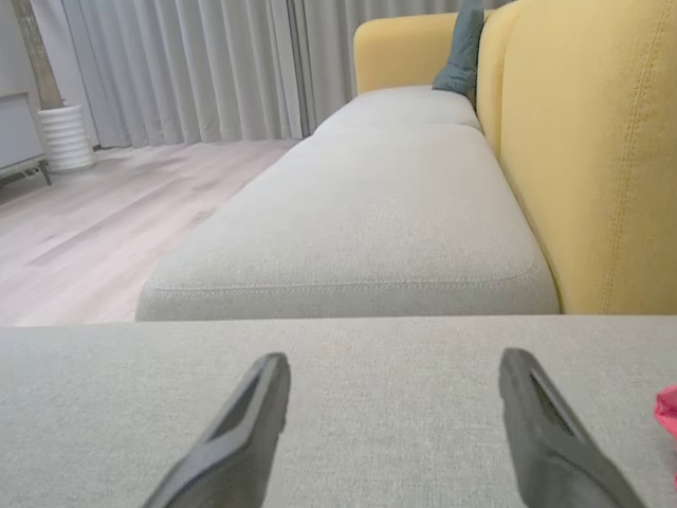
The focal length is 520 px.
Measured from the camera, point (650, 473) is 252 millimeters away.
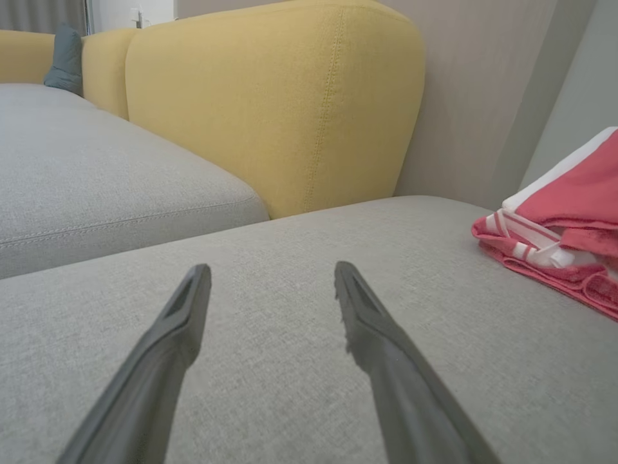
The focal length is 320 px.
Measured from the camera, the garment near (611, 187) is 328 millimeters away.
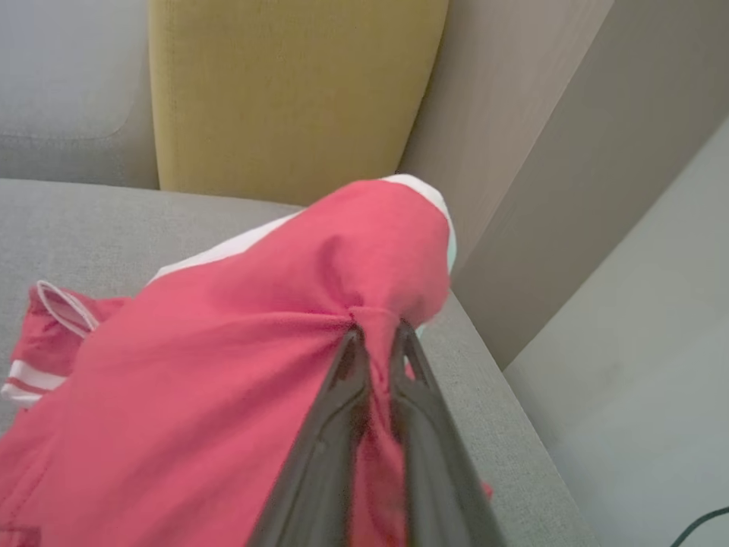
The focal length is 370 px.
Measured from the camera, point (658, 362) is 451 millimeters away.
